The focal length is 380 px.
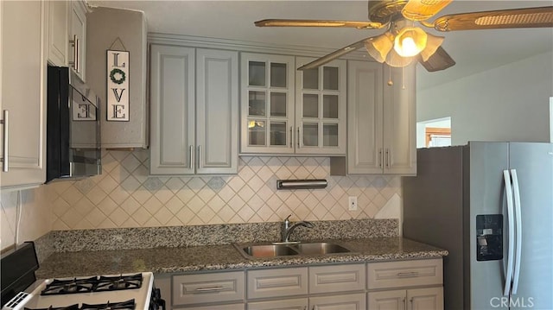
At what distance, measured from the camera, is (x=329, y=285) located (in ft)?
8.00

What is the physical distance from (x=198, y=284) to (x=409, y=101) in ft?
6.65

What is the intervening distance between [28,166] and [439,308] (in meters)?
2.58

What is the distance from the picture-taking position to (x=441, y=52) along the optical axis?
1.66 metres

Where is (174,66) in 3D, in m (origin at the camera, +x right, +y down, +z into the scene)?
(-0.67, -0.58, 2.52)

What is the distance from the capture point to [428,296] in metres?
2.62

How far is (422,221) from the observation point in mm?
2971

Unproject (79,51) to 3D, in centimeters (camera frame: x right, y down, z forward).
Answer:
(-98, -52, 191)

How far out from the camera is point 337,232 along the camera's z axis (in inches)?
121

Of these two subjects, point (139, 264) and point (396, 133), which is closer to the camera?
point (139, 264)

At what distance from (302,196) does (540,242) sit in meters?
1.65

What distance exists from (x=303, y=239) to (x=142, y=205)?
1.24 m

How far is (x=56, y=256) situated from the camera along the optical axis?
2.43 meters

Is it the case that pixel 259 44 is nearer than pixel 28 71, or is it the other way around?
pixel 28 71

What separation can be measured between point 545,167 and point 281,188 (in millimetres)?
1824

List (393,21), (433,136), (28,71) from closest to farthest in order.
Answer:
(28,71) → (393,21) → (433,136)

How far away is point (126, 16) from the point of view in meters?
2.18

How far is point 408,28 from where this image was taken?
1414 millimetres

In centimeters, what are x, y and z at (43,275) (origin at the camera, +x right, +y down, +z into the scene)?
(-121, 63, 200)

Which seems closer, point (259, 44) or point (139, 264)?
point (139, 264)

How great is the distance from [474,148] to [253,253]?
5.51 feet

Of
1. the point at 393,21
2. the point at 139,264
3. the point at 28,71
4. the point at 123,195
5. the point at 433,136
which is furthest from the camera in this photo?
the point at 433,136

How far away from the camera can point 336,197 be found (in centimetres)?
311
